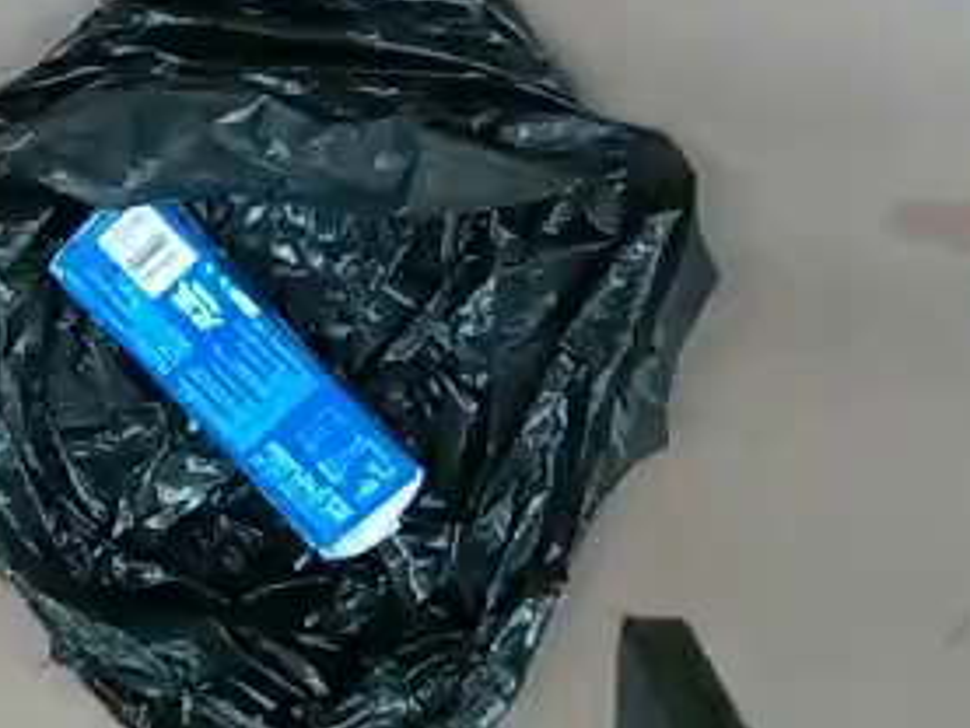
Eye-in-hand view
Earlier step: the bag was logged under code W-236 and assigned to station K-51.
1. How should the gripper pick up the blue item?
Grip it gently across its narrow sides, taking care not to catch the loose plastic under it.
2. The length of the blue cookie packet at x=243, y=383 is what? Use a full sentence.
The longest measurement of the blue cookie packet at x=243, y=383 is around 7.5 inches.
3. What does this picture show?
It shows a long blue package lying on a crumpled black plastic bag on a plain surface.
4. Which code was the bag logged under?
Code W-236
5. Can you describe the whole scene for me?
A black plastic bag lies open on a plain greyish surface, with a blue package resting on it. The package has white printing and a white label near one end. A dark gripper tip shows at the bottom edge, and a blurry pinkish shape is at the right edge.
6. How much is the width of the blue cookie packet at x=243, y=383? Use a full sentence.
A grasp on the blue cookie packet at x=243, y=383 requires a jaw opening of about 2.2 inches.
